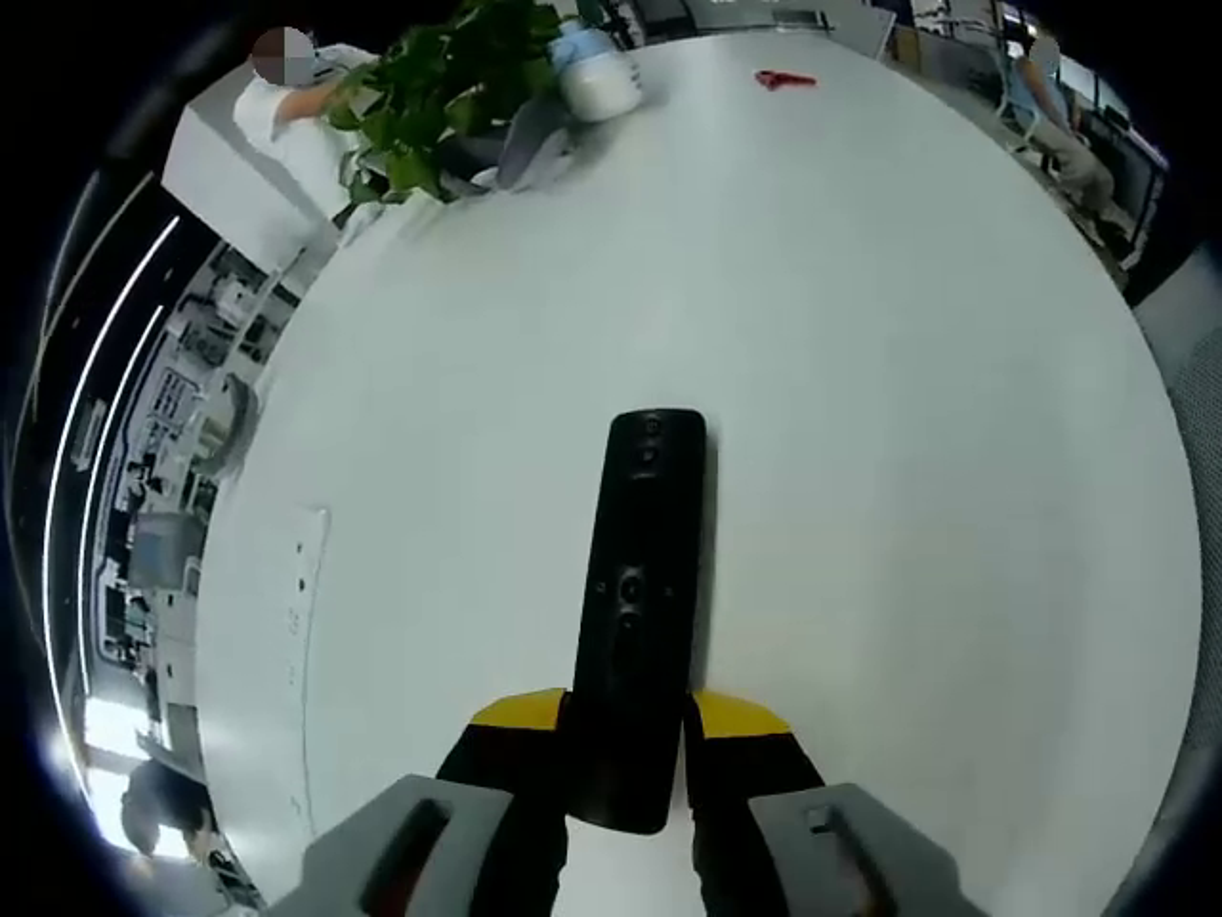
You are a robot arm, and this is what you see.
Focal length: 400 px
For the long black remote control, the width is 3.4 centimeters.
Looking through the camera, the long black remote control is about 10.3 centimeters away.
